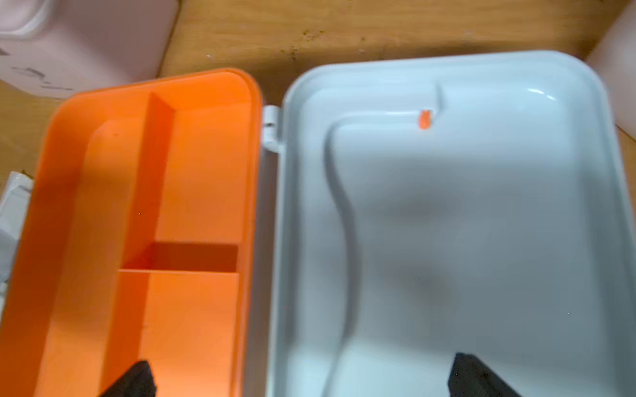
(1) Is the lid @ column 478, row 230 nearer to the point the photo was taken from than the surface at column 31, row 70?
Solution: yes
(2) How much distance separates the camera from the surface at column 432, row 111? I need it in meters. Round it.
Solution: 0.18 m
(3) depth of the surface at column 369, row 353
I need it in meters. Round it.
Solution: 0.16 m
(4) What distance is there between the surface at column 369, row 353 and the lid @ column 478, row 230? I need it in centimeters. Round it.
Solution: 8 cm
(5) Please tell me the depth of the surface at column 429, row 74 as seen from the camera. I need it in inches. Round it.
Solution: 7 in
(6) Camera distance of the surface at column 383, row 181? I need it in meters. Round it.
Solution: 0.17 m
